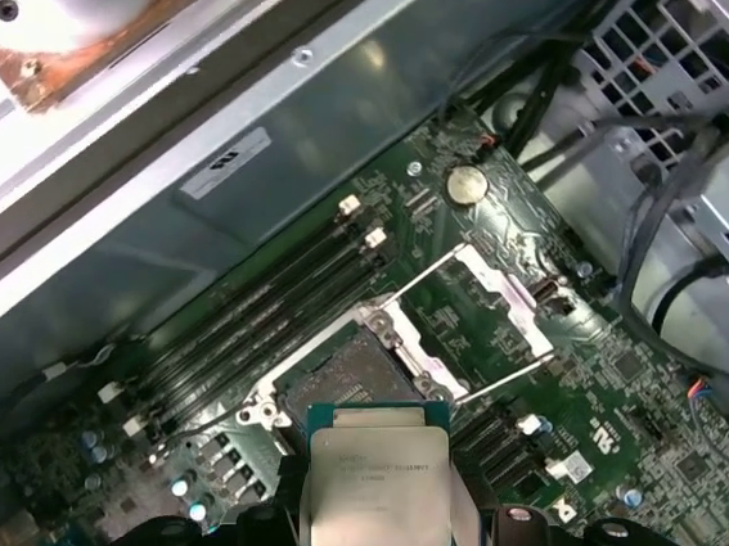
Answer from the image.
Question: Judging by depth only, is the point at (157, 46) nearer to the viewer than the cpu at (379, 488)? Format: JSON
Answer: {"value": false}

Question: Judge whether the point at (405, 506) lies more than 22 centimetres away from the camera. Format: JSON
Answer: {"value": false}

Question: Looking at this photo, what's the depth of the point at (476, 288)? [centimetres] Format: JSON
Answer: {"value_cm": 26.2}

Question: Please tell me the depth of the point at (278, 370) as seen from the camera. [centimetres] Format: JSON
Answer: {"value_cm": 25.6}

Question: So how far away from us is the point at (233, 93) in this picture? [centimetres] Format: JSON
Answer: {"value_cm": 11.4}

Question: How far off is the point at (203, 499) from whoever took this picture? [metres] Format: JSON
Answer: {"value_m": 0.249}

